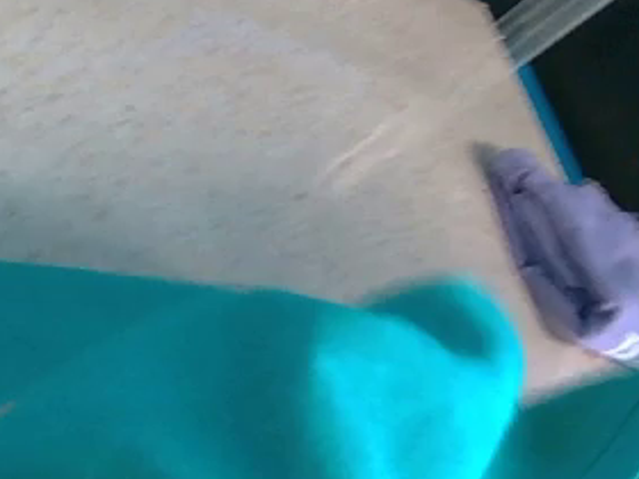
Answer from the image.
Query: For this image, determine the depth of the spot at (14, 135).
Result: 361 millimetres.
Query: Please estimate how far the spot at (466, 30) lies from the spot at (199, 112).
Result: ~422 millimetres
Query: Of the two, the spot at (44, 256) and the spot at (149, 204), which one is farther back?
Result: That's the spot at (149, 204).
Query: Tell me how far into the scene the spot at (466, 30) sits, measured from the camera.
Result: It's about 814 millimetres away.
